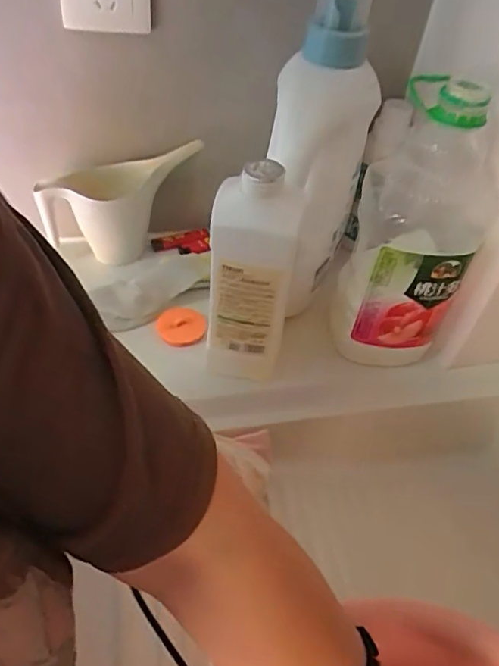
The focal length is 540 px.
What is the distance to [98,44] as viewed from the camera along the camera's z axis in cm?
58.4

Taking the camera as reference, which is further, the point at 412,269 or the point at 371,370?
the point at 371,370

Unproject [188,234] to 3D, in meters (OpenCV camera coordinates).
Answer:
(-0.085, -0.136, 0.752)

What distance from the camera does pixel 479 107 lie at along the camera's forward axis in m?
0.443

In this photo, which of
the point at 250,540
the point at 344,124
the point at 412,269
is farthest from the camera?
the point at 344,124

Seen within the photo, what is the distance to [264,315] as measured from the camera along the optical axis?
0.526 meters

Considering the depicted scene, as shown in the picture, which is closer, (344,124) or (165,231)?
(344,124)

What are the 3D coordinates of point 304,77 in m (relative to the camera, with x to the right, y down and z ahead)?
(0.056, -0.264, 0.573)

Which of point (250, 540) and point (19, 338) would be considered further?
point (250, 540)

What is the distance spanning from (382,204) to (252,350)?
192mm

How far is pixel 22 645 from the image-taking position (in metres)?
0.210

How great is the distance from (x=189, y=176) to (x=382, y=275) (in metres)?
0.313

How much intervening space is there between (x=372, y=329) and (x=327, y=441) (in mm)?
144

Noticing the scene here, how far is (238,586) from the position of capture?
0.906 feet

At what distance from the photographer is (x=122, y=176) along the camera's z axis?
0.651m

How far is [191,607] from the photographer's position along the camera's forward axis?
0.950ft

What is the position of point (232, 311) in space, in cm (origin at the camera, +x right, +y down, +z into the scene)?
(-1.6, -2.1, 52.7)

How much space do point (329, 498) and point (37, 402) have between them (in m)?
0.518

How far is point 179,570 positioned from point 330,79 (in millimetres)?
480

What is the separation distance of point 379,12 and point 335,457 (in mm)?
640

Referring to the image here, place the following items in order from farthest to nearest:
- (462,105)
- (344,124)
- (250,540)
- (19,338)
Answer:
(344,124) → (462,105) → (250,540) → (19,338)

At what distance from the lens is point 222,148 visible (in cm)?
67.3

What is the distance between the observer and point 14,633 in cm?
20.7
